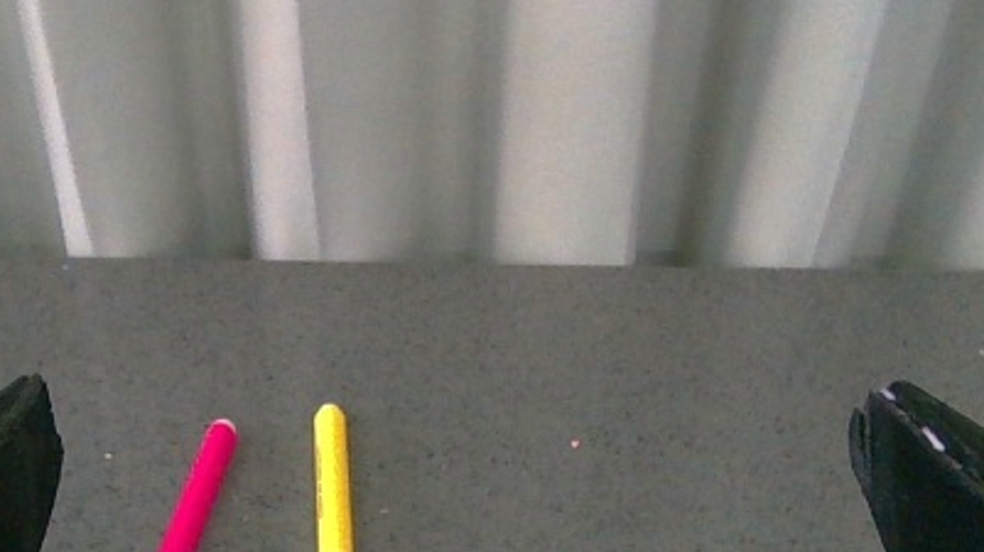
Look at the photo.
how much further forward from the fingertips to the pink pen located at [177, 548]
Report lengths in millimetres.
222 mm in the pointing direction.
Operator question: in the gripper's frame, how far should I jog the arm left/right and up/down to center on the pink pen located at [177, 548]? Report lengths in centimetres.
It's 9.1 cm to the left and 28.8 cm down in the gripper's frame.
